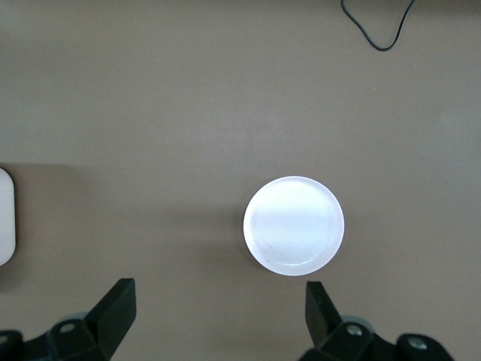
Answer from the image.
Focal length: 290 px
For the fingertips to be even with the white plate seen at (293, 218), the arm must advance 0.379 m.
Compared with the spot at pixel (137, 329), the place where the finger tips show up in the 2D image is higher.
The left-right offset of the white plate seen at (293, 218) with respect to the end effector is 0.110 m to the right.
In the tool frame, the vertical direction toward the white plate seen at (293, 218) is down.
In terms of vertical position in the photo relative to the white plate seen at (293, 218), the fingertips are further down.
